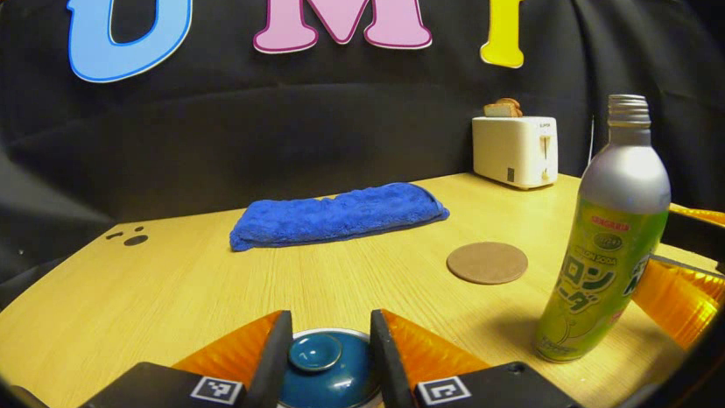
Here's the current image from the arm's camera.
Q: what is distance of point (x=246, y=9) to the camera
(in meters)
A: 0.381 meters.
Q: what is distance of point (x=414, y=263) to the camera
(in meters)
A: 0.337 meters.
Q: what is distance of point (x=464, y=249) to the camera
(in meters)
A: 0.340 meters.
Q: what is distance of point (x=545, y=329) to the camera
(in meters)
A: 0.147 meters.
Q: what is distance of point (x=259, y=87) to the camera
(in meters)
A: 0.483 meters.
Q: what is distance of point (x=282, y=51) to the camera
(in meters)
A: 0.454 meters.
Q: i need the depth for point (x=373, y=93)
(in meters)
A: 0.566 meters.
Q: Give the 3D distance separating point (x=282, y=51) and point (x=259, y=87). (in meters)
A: 0.095 meters.
